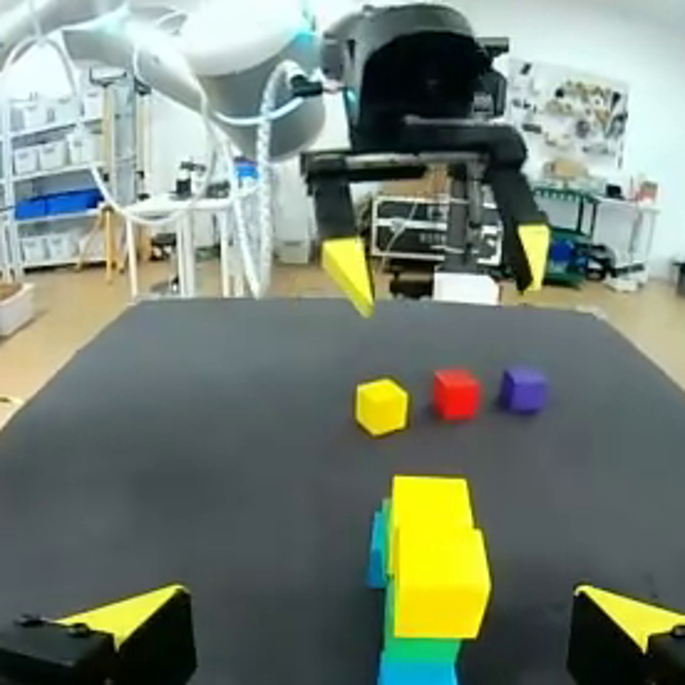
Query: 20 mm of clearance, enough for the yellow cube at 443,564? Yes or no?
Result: No
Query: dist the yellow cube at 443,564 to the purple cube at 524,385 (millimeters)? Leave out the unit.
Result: 305
